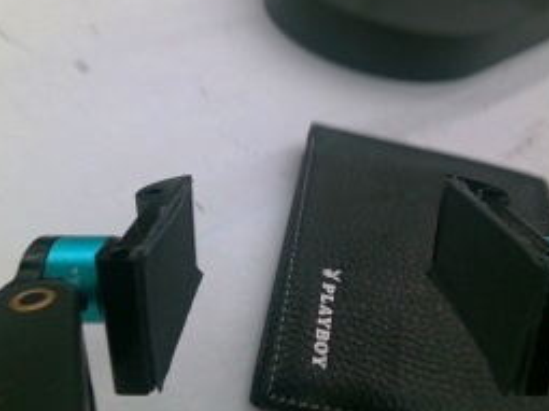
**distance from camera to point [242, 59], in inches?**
approximately 9.5 inches

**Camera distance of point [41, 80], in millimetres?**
approximately 208 millimetres

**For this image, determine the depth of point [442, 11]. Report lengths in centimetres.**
approximately 31.9 centimetres

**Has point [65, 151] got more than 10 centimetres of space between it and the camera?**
yes

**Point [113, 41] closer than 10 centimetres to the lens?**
no

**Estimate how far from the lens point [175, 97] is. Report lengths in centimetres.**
approximately 21.4 centimetres

